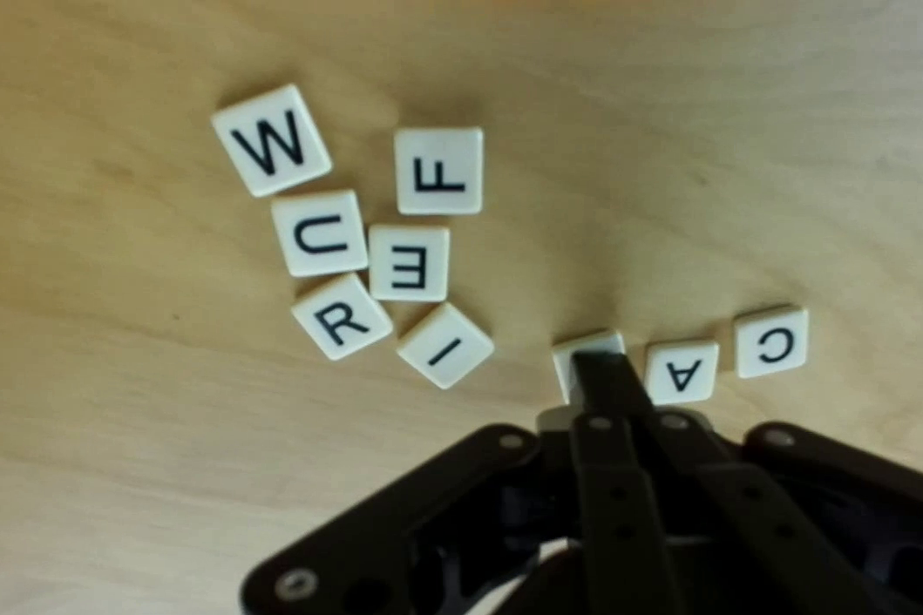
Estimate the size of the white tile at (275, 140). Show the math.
Physical span ≈ 1.9 cm
Edge pixels: (232, 160), (314, 123)
Apparent span = √((314 − 232)² + (160 − 123)²) = 90 px
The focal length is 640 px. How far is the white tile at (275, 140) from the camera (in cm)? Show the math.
Distance = focal length × physical span / apparent span = 640 × 1.9 / 90 = 13.5 cm
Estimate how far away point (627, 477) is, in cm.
10.2
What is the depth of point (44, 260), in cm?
14.6
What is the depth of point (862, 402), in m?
0.191
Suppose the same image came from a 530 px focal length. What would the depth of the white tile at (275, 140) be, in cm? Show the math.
Distance = focal length × physical span / apparent span = 530 × 1.9 / 90 = 11.2 cm
